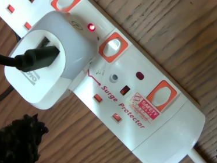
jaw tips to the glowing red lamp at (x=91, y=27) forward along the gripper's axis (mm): 75
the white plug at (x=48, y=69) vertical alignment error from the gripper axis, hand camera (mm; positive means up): +12
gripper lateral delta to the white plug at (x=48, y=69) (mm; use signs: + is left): +56
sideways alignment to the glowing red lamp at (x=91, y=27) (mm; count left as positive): +33
